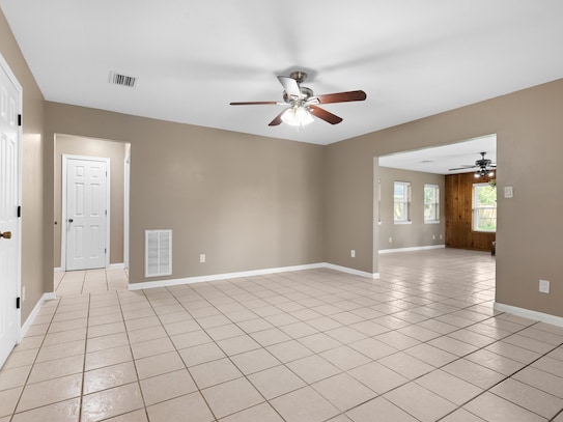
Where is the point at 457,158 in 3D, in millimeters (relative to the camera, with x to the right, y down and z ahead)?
(4323, -1295, 7422)

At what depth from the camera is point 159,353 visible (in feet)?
8.08

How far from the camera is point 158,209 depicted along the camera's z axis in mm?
4587

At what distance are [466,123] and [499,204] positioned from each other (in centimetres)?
111

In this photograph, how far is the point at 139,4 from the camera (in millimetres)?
2069

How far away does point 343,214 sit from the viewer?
5.87m

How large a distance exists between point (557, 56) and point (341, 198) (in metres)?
3.64

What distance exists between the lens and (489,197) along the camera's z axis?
364 inches

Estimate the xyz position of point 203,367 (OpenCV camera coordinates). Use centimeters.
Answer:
(-58, 116, 224)

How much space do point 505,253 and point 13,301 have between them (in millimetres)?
4997

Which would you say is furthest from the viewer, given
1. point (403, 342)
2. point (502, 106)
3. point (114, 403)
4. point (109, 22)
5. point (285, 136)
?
point (285, 136)

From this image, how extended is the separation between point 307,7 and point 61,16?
1786 mm

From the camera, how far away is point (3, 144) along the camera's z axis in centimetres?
221

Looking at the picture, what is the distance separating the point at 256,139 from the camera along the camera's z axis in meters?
5.48

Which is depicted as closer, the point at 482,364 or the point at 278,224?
the point at 482,364

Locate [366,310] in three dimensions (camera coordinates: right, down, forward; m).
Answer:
(1.01, 1.18, 3.57)

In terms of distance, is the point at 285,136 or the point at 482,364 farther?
the point at 285,136

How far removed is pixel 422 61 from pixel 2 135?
11.4ft

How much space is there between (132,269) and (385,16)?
430cm

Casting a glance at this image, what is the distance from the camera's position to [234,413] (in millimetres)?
1733

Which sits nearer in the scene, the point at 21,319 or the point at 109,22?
the point at 109,22

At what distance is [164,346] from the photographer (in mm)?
2576

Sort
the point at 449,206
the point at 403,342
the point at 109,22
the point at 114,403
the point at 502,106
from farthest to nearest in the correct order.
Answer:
1. the point at 449,206
2. the point at 502,106
3. the point at 403,342
4. the point at 109,22
5. the point at 114,403
